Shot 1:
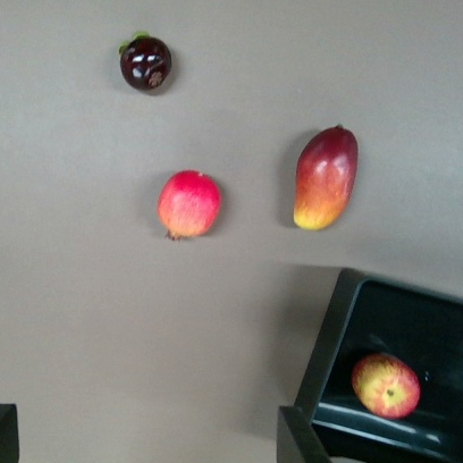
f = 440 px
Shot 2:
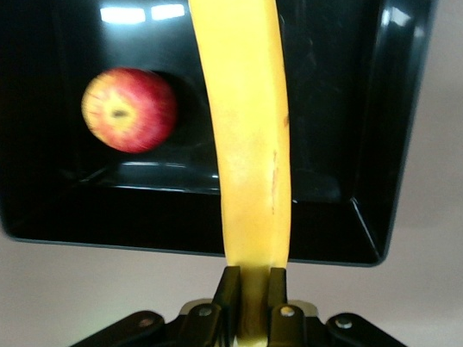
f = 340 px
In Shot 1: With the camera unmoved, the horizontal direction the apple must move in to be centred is left.
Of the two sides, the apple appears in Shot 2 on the left.
